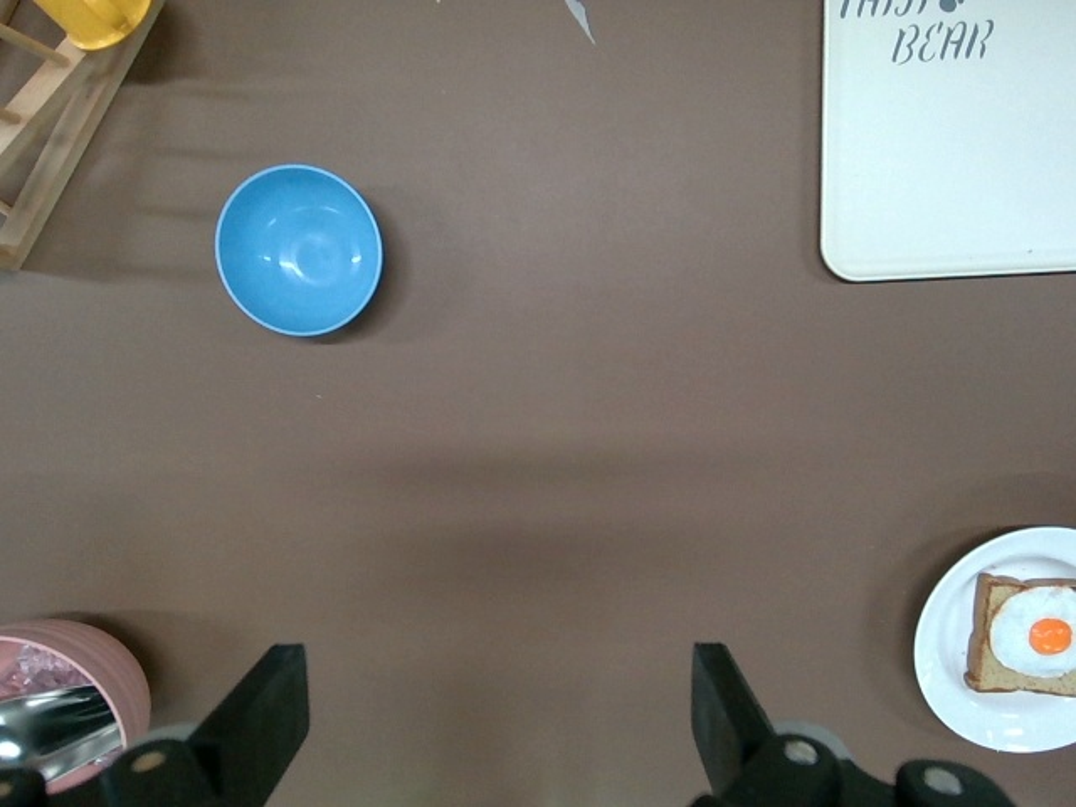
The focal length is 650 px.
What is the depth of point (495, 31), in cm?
54.1
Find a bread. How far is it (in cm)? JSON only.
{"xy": [987, 676], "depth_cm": 58.7}
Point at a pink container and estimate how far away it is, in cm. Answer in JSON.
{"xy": [103, 659], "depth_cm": 56.1}
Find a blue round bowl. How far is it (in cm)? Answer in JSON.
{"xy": [296, 231], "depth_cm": 55.7}
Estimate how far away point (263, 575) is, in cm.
61.7
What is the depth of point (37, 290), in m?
0.576
